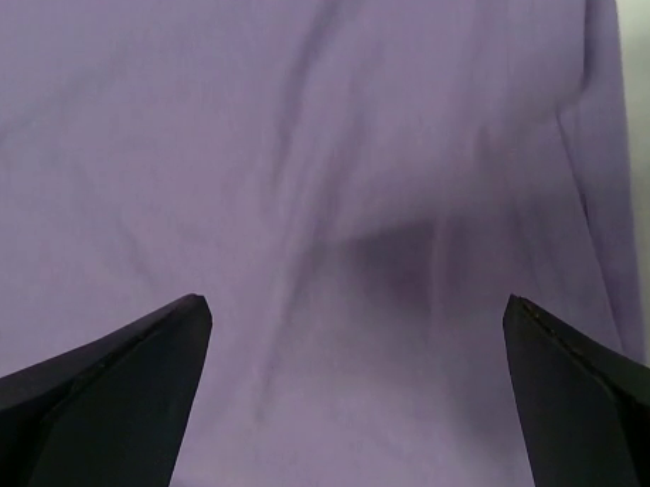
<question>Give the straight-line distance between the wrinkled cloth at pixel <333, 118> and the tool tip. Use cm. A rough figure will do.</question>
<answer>Around 7 cm to the wrinkled cloth at pixel <333, 118>.</answer>
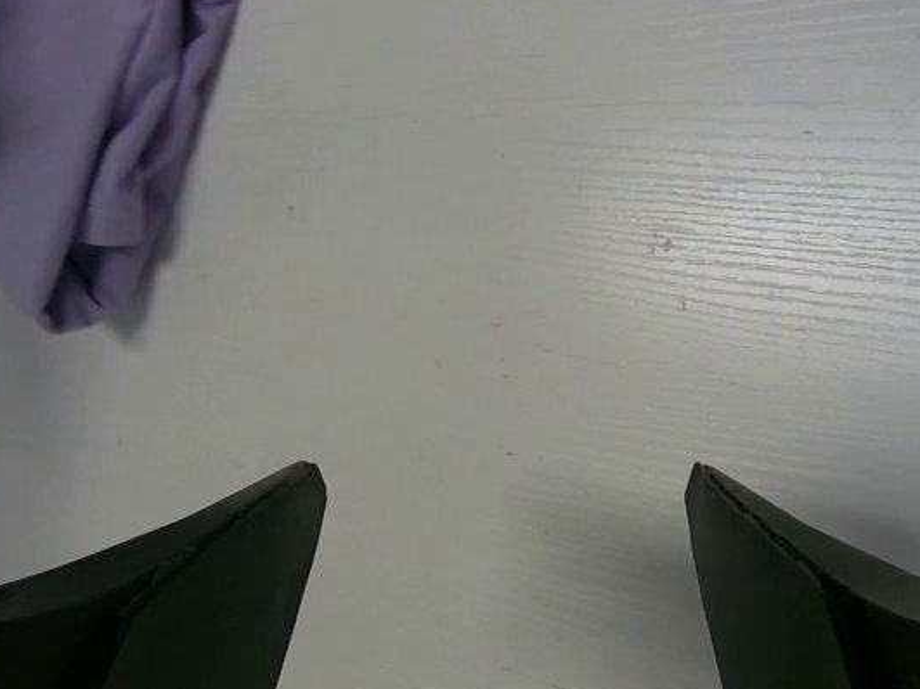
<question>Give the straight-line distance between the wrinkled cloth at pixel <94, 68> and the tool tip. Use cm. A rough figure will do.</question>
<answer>Around 34 cm to the wrinkled cloth at pixel <94, 68>.</answer>
